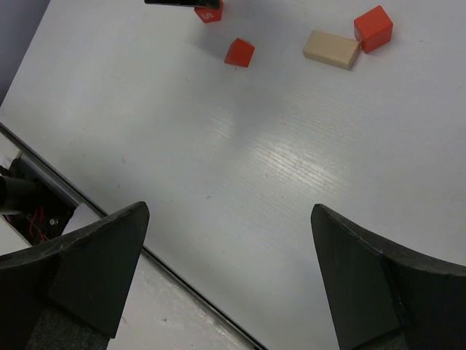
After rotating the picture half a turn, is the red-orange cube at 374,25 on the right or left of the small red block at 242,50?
left
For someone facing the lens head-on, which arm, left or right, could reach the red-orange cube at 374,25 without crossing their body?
left
